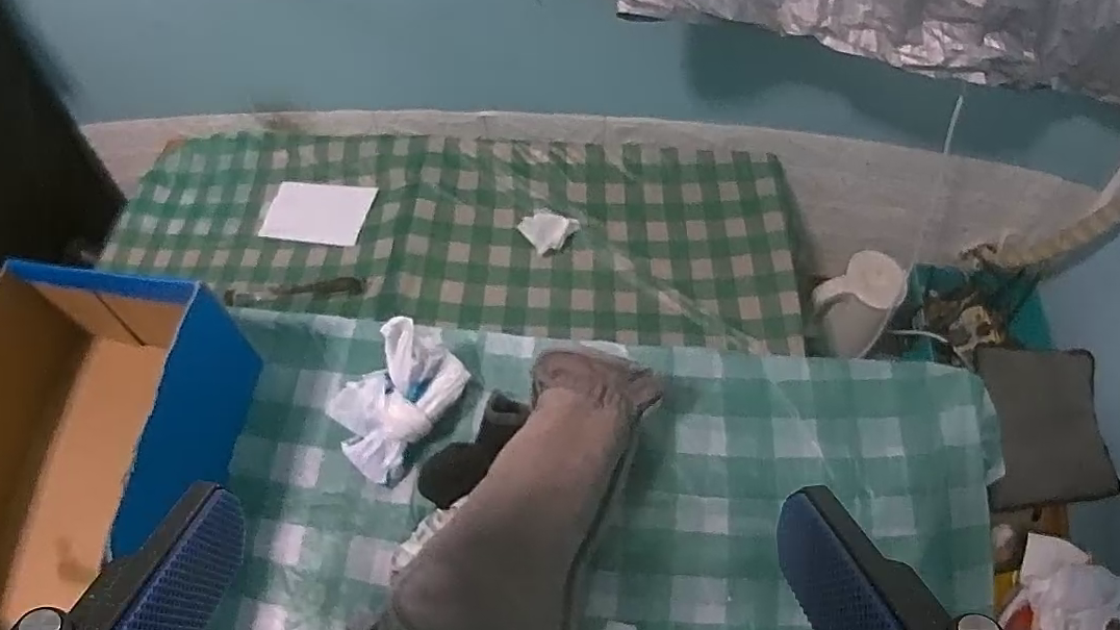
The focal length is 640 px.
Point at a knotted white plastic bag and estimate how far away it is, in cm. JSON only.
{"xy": [399, 413], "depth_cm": 40.6}
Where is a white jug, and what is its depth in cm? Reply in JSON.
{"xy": [861, 286], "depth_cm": 97.5}
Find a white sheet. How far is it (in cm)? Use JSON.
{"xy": [320, 212], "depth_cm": 100.4}
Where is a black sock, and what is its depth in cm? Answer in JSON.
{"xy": [469, 458], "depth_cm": 38.3}
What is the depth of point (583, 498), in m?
0.334
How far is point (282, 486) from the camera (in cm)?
41.6
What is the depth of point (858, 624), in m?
0.077
